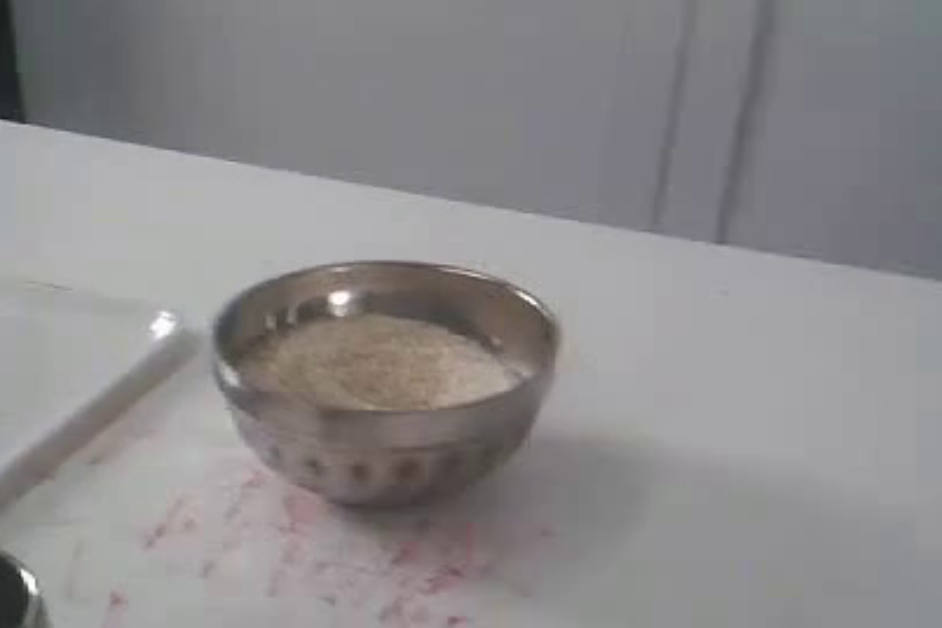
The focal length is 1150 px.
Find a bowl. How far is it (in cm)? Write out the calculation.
Location: (369, 458)
Opposite edges: (219, 384), (549, 384)
Span in pixels = 549 - 219 = 330 px
Actual span ≈ 12.8 cm
Depth = focal length * actual span / span in pixels = 1150 * 12.8 / 330 = 44.6 cm
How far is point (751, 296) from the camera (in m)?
0.659
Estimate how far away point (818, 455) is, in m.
0.512
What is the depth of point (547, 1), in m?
1.068
